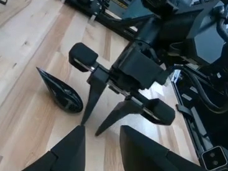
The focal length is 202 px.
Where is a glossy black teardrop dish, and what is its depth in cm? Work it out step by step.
Pixel: (61, 92)
Edges: (37, 68), (80, 111)
Span in pixels = sqrt((80 - 37)**2 + (111 - 68)**2) = 61 px
Physical span ~ 10.2 cm
Distance = focal length * physical span / span in pixels = 202 * 10.2 / 61 = 33.8 cm
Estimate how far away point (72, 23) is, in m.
0.565
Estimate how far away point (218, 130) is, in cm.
235.4
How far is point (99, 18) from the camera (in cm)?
66.8
